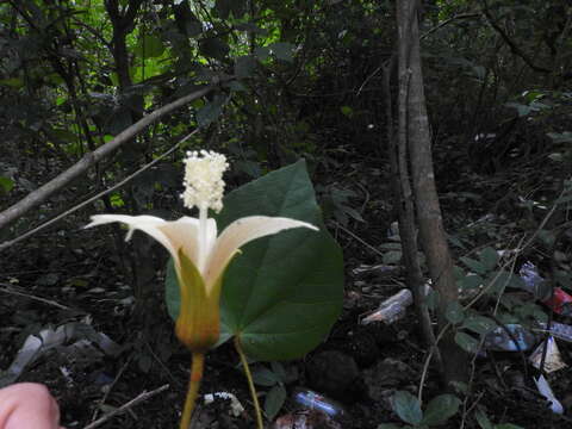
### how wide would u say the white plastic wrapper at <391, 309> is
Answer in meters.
around 0.08 m

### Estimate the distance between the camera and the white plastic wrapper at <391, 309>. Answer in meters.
around 2.80 m

